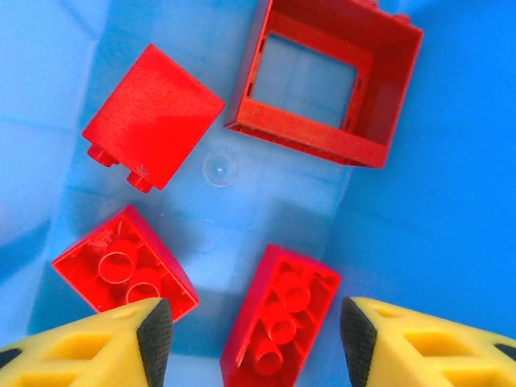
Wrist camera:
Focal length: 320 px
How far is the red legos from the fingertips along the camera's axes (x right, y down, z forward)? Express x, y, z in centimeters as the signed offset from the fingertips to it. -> -3.4, -6.1, 1.2
